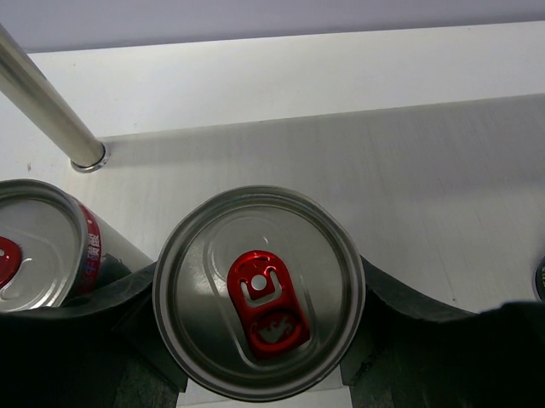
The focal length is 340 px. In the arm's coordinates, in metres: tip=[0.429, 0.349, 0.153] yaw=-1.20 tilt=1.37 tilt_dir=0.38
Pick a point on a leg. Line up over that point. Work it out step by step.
Leg: at (51, 107)
Going straight down, the gripper lands at: (279, 285)
Gap right in the picture ≈ -0.139 m
Gap up in the picture ≈ 0.096 m
Picture right, in the arm's axes = (cos(yaw), sin(yaw)) = (cos(-1.20), sin(-1.20)) = (0.362, -0.932)
Picture up, in the arm's axes = (-sin(yaw), cos(yaw)) = (0.932, 0.362)
Move = gap right × picture right + gap up × picture up = -0.139 × (0.362, -0.932) + 0.096 × (0.932, 0.362) = (0.039, 0.164) m
Target = tip + move = (0.429, 0.349) + (0.039, 0.164) = (0.468, 0.513) m
Distance to move = √(0.039² + 0.164²) = 0.169 m
Already lined up (within 0.02 m)? 0.169 ≥ 0.02, so no
